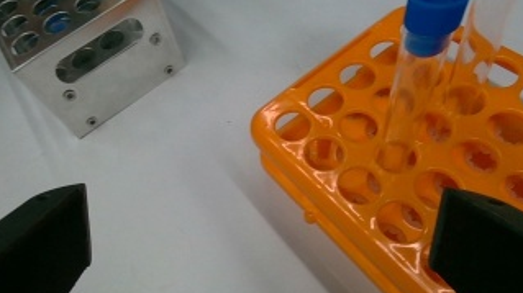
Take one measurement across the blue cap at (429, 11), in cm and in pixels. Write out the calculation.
True size ≈ 1.6 cm
Edges: (408, 2), (460, 24)
Size in pixels = sqrt((460 - 408)^2 + (24 - 2)^2) = 56 px
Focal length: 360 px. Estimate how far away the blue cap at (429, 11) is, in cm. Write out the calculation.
Depth = focal length * true size / size in pixels = 360 * 1.6 / 56 = 10.3 cm
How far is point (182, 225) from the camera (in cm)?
22.1
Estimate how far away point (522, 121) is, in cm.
15.9
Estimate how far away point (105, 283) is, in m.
0.21
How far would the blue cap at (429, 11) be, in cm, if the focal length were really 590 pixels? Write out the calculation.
Depth = focal length * true size / size in pixels = 590 * 1.6 / 56 = 16.9 cm
